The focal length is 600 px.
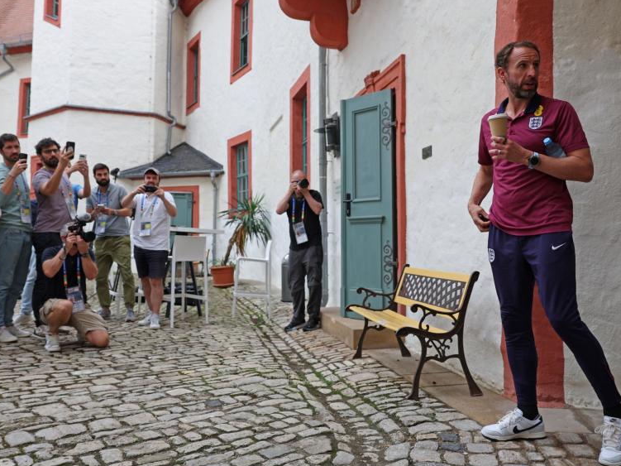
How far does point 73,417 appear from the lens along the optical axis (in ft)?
10.9

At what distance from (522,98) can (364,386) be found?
2.16 metres

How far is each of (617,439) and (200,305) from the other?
5756mm

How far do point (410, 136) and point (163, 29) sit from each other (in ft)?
41.2

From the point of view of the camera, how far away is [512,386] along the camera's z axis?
11.5ft

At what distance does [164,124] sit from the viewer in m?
16.0

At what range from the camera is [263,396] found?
3.78 m

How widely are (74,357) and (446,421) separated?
10.5 ft

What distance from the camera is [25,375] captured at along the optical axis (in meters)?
4.34

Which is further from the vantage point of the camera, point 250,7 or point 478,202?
point 250,7

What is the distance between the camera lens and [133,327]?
21.5 feet

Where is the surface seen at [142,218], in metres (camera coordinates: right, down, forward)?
(-1.83, -0.15, 6.61)

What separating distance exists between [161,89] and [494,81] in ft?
44.2

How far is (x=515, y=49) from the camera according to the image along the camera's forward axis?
2.64m

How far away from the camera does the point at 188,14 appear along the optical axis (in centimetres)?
1643

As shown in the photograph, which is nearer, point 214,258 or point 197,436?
point 197,436

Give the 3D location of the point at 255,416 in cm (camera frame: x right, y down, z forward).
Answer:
(-30, 102, 334)

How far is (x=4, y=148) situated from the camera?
546cm

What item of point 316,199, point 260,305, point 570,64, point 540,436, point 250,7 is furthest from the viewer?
point 250,7

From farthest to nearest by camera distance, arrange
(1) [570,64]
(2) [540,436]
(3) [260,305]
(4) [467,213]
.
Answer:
(3) [260,305]
(4) [467,213]
(1) [570,64]
(2) [540,436]

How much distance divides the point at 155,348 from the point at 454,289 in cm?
287

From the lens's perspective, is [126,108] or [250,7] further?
[126,108]

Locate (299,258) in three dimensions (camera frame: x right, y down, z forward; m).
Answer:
(-0.11, 0.27, 6.25)
